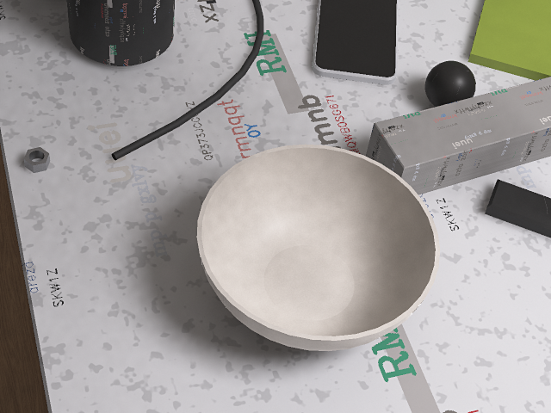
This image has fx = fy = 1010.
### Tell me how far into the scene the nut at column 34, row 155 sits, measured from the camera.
The nut at column 34, row 155 sits about 28.9 inches away.

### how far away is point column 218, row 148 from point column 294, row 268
Around 4.8 inches.

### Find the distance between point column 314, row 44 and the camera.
I'd estimate 32.8 inches.

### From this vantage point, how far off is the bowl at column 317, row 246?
Roughly 27.8 inches.

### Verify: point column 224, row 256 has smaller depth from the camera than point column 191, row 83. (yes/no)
Yes

